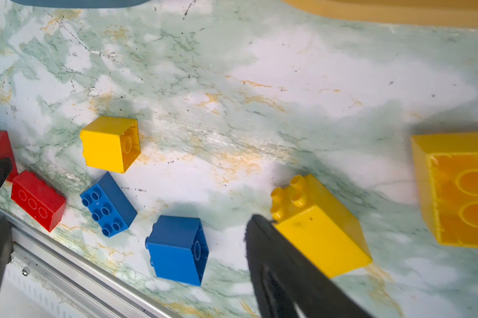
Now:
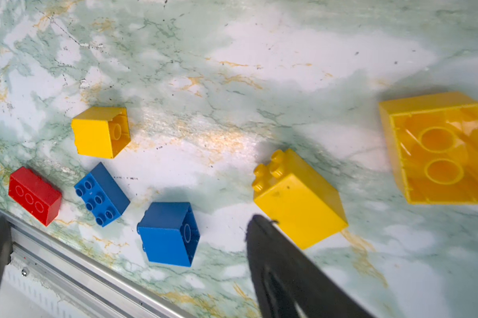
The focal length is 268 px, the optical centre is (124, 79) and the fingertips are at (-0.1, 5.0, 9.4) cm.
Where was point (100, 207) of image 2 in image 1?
[107, 218]
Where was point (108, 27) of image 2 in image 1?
[122, 36]
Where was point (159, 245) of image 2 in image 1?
[168, 261]
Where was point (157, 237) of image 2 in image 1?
[167, 254]
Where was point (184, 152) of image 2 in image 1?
[197, 169]
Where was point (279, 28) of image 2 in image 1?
[308, 50]
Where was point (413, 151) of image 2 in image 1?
[446, 190]
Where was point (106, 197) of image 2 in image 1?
[113, 209]
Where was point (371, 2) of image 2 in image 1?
[412, 31]
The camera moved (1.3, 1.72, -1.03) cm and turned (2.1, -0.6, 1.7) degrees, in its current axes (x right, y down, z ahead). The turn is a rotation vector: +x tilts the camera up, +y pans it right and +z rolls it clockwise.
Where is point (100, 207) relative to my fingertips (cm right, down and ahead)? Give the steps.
Match in image 1: (107, 218)
Lens distortion: small
With the camera's turn undone = (107, 218) rotated by (-2.1, 0.6, -1.7) degrees = (114, 231)
Shift in y = 231 - 207 = 24 px
Pixels from centre = 231 - 79 = 152 px
Depth = (focal length × move down - pixels from centre × move ahead) / shift = (268 × 1.72 - 152 × (-1.03)) / 24 = (460.96 - (-156.56)) / 24 = 617.52 / 24 = 25.7 cm
Right of the camera ≈ -2.3 cm
Down from the camera ≈ 11.6 cm
From the fingertips = (right, down, depth) - fingertips = (-2.3, 11.6, 25.7) - (-0.1, 5.0, 9.4) = (-2.2, 6.6, 16.3) cm
Would closing now pinch that exact spot? no
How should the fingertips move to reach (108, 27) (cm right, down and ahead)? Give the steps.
Match in image 1: (122, 36)
Lens distortion: small
With the camera's turn undone = (122, 36) rotated by (-2.1, 0.6, -1.7) degrees = (124, 46)
Shift in y = 46 - 27 = 19 px
Pixels from centre = 46 - 79 = -33 px
Depth = (focal length × move down - pixels from centre × move ahead) / shift = (268 × 1.72 - (-33) × (-1.03)) / 19 = (460.96 - 33.99) / 19 = 426.97 / 19 = 22.5 cm
Right of the camera ≈ -1.3 cm
Down from the camera ≈ -4.1 cm
From the fingertips = (right, down, depth) - fingertips = (-1.3, -4.1, 22.5) - (-0.1, 5.0, 9.4) = (-1.2, -9.1, 13.1) cm
Would closing now pinch that exact spot? no
